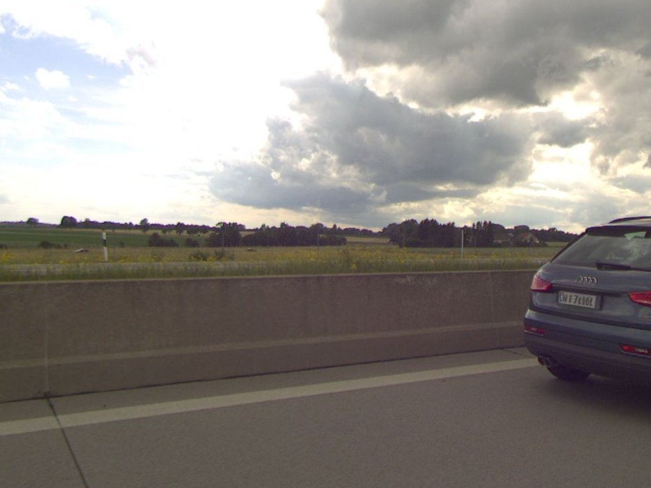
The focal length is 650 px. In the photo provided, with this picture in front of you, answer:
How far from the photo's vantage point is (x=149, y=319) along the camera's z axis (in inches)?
234

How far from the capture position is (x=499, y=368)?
12.2 ft

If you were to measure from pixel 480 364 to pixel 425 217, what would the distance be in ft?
3.56

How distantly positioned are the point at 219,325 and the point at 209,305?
0.20 m

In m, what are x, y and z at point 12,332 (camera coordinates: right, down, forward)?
(-2.55, 0.69, 5.40)

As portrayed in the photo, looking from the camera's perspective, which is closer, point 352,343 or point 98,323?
point 352,343

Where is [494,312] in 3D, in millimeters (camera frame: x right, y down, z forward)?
(970, 376, 3725)

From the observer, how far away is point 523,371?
12.5 feet

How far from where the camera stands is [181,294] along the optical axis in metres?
6.11

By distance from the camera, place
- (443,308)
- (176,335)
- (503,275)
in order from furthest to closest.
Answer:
(176,335)
(503,275)
(443,308)

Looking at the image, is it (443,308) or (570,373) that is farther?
(570,373)

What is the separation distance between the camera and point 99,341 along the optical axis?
5705 mm

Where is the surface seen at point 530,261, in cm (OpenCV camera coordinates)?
(129, 10, 408)

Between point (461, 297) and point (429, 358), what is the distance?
37cm

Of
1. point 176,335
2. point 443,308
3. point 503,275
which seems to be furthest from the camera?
point 176,335

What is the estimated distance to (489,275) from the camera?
385 centimetres

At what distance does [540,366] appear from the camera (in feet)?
12.9

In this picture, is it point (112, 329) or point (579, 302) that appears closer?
point (579, 302)

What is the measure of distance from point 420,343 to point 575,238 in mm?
1780

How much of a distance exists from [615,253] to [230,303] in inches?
136

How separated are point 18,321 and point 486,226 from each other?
3.86 metres

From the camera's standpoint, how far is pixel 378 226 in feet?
14.6

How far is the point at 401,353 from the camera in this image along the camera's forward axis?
3.59 m
